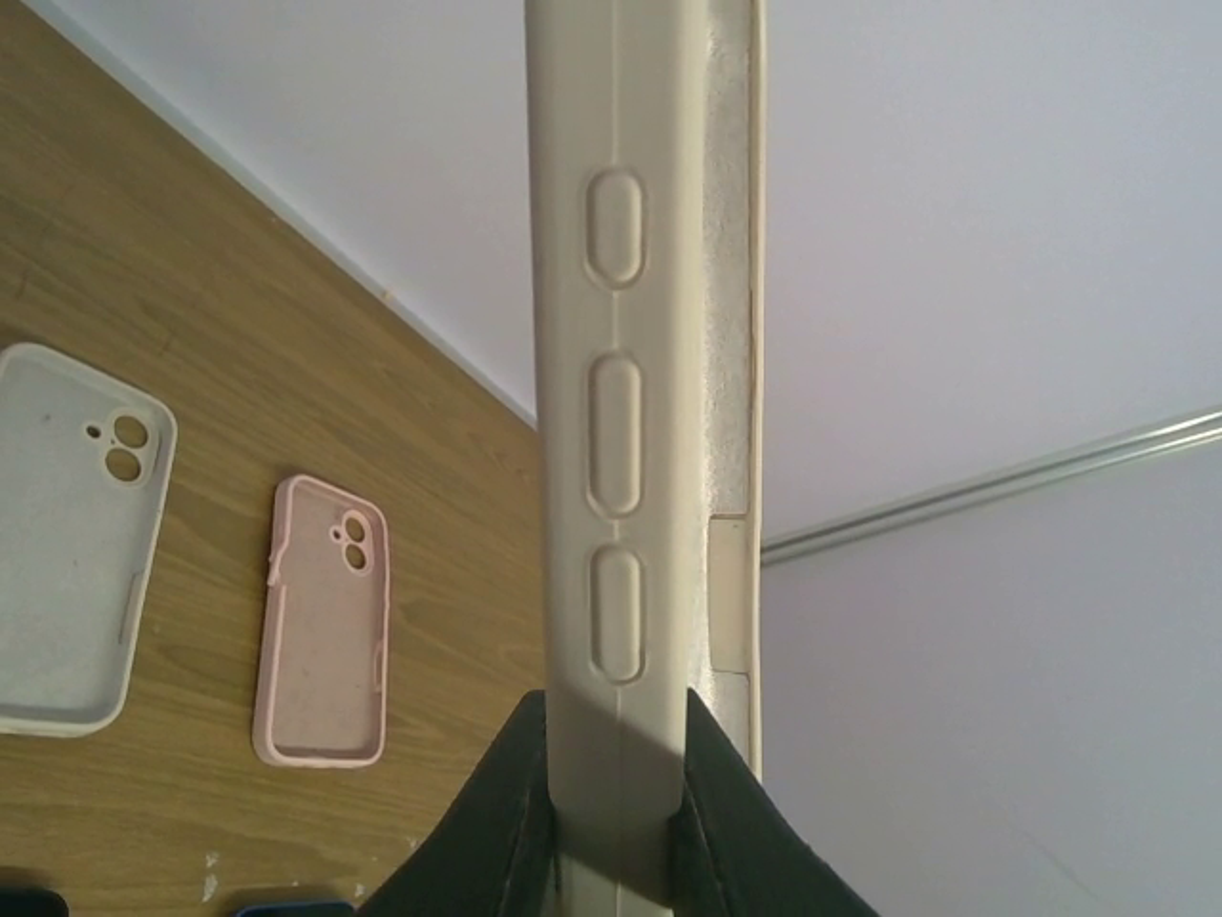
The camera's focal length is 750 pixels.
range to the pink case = 38 centimeters.
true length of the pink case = 15 centimeters.
